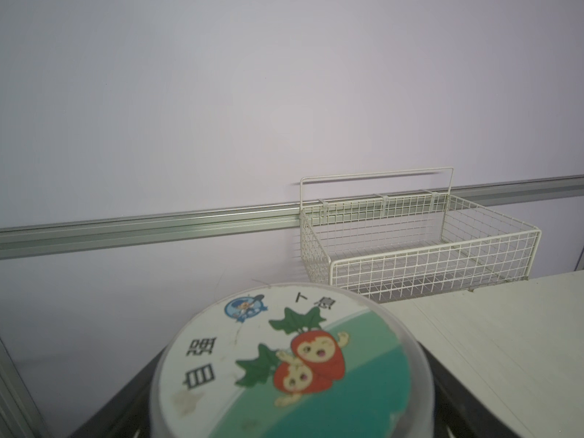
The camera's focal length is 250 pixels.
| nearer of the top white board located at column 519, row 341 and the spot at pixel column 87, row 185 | The top white board located at column 519, row 341 |
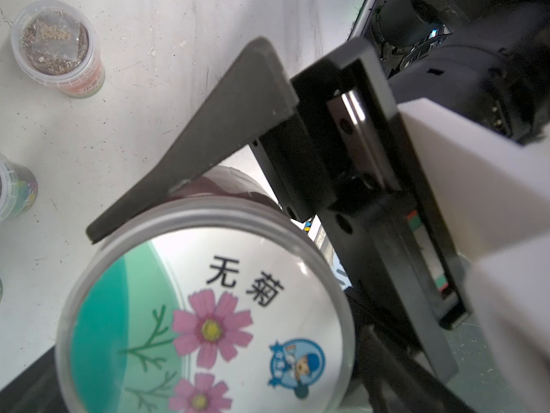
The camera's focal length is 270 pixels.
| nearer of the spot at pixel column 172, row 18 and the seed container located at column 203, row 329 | The seed container located at column 203, row 329 |
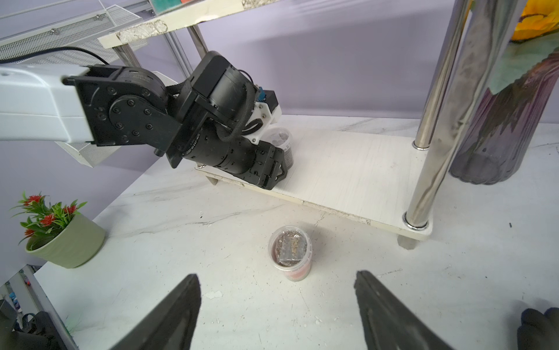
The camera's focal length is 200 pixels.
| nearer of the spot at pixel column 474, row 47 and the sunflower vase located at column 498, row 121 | The spot at pixel column 474, row 47 |
